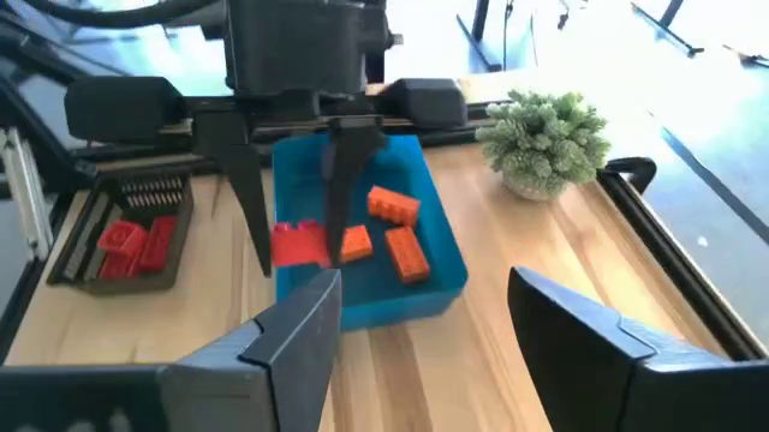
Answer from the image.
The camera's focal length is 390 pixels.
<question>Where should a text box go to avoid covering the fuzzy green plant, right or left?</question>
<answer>Left.</answer>
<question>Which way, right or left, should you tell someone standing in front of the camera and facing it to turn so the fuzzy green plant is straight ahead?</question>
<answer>Left.</answer>
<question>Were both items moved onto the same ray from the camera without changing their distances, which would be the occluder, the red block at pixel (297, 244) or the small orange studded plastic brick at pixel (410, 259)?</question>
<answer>The red block.</answer>
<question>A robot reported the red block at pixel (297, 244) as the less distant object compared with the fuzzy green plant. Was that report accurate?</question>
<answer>Yes.</answer>
